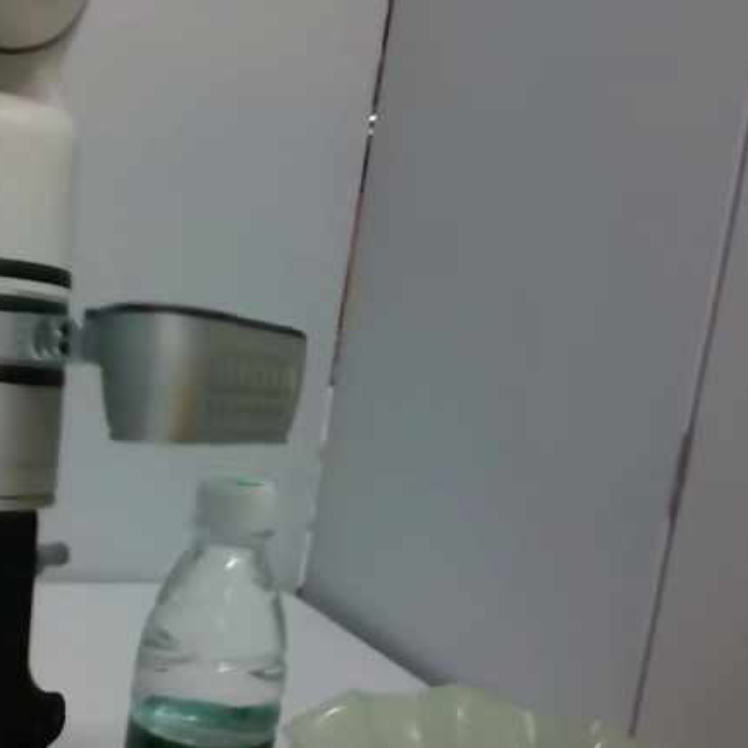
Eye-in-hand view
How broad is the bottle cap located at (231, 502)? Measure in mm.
20 millimeters.
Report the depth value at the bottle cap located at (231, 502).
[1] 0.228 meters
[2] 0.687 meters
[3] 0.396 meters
3
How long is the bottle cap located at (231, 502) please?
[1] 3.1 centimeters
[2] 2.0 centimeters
1
